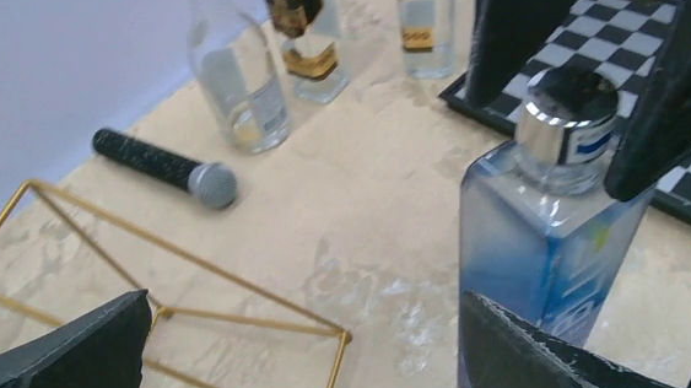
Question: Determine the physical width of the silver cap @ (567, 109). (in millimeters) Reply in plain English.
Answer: I'd estimate 32 millimeters.

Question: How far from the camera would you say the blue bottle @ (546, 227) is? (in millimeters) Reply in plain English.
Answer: It's 206 millimeters away.

